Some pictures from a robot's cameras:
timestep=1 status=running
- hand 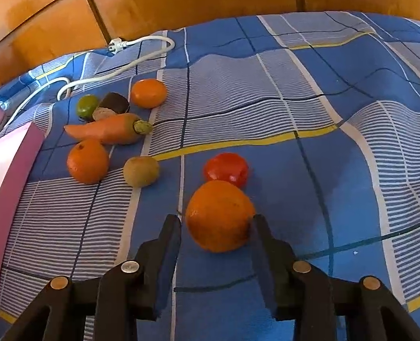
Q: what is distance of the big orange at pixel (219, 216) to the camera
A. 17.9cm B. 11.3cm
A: B. 11.3cm
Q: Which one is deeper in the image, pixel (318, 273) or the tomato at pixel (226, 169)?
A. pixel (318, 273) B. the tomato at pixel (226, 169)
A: B. the tomato at pixel (226, 169)
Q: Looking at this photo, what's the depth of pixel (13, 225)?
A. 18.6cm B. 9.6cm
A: A. 18.6cm
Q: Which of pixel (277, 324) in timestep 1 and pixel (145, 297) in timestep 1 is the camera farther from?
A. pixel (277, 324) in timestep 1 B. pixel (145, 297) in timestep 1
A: A. pixel (277, 324) in timestep 1
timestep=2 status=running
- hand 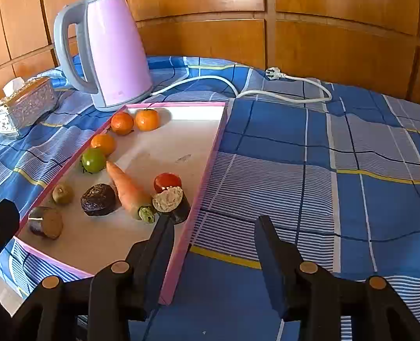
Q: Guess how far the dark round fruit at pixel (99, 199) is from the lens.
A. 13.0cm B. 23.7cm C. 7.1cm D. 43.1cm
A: B. 23.7cm
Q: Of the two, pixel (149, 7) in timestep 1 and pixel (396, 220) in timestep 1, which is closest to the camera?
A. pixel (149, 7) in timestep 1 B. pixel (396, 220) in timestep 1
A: B. pixel (396, 220) in timestep 1
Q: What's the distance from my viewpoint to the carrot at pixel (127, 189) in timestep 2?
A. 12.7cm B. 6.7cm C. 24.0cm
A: C. 24.0cm
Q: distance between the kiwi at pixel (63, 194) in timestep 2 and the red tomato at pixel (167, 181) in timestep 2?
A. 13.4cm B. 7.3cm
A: A. 13.4cm
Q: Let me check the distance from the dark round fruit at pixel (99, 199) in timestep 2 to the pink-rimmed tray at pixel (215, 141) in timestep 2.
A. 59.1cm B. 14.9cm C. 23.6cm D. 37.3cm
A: B. 14.9cm
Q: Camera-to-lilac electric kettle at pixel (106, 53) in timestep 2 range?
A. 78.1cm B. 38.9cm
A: B. 38.9cm
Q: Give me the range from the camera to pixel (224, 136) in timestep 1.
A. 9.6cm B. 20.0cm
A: B. 20.0cm
